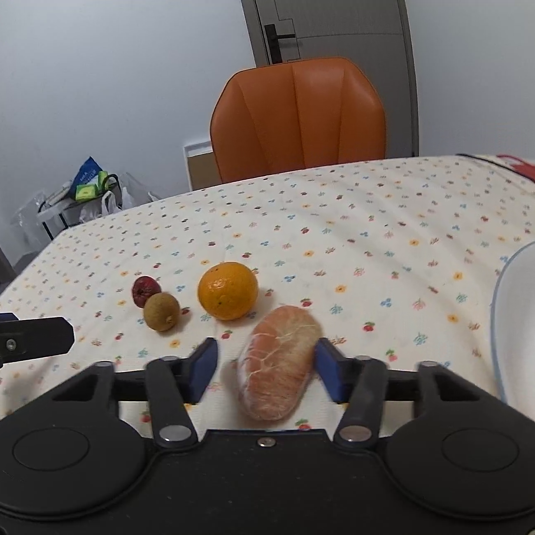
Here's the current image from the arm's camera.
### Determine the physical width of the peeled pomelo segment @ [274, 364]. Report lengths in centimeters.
About 3.2 cm

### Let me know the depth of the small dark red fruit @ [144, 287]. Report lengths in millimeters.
About 226 mm

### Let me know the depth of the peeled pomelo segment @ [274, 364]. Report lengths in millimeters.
About 124 mm

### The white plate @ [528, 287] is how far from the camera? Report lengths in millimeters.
About 133 mm

